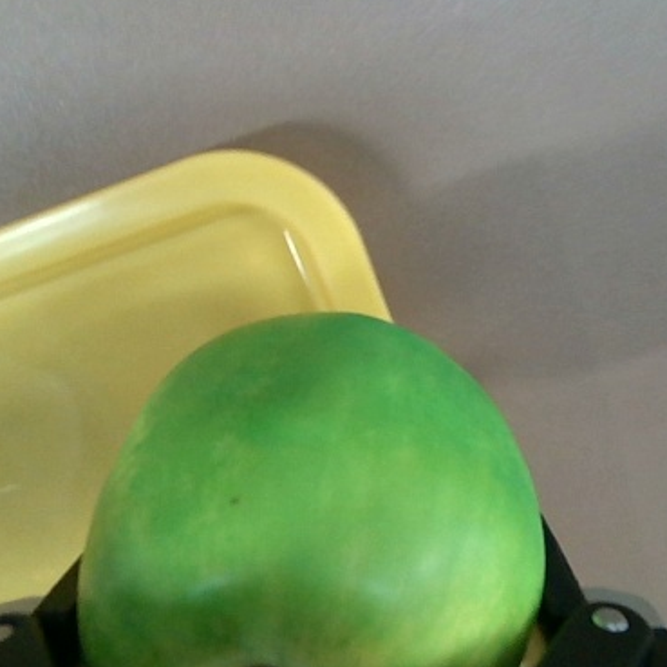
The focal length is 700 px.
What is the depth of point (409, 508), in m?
0.100
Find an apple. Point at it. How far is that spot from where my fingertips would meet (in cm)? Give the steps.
Where the fingertips would meet: at (326, 534), depth ≈ 16.4 cm
Apple: at (315, 539), depth ≈ 9.6 cm
Ahead = object depth − fingertip depth = 9.6 − 16.4 = -6.8 cm
Right of the fingertips ≈ 0.3 cm
Down from the fingertips ≈ -2.4 cm
Straight-line distance = √(ahead² + right² + down²) = √((-6.8)² + 0.3² + (-2.4)²) = 7.2 cm
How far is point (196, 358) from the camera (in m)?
0.134
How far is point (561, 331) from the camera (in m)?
0.240
